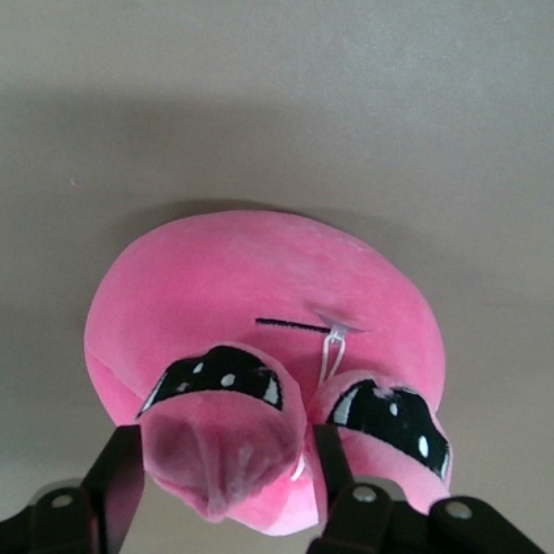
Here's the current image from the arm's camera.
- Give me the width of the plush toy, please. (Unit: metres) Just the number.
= 0.165
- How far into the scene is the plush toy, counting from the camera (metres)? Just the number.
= 0.204
